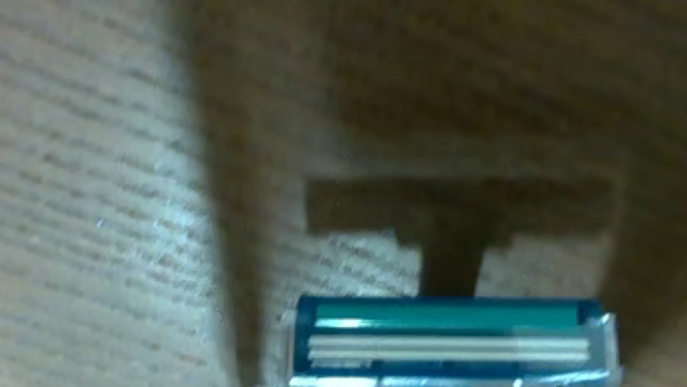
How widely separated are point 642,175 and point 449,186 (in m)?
0.026

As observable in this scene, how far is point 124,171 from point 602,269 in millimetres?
70

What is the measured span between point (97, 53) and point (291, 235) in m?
0.034

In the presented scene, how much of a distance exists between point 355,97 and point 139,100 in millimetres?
28

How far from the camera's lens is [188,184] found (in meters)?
0.084

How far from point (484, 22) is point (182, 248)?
5.2cm

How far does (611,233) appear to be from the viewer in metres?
0.081

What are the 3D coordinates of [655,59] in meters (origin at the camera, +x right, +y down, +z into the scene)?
(0.038, -0.017, 0.071)

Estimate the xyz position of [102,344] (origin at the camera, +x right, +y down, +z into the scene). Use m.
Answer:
(-0.039, 0.025, 0.098)

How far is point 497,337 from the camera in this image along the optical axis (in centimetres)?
7.3

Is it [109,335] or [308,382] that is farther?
[109,335]

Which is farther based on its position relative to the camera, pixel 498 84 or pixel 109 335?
pixel 109 335

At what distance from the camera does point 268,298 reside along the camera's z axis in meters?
0.091

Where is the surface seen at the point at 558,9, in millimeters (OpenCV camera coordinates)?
(26, -22, 70)

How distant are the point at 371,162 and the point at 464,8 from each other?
0.074ft

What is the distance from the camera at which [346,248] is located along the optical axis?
0.086 m

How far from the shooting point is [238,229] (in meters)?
0.087

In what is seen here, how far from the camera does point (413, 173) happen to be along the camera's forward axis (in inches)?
3.17

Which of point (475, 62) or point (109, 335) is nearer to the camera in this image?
point (475, 62)

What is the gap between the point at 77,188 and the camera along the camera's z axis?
8.6cm

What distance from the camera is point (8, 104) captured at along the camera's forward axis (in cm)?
8.2
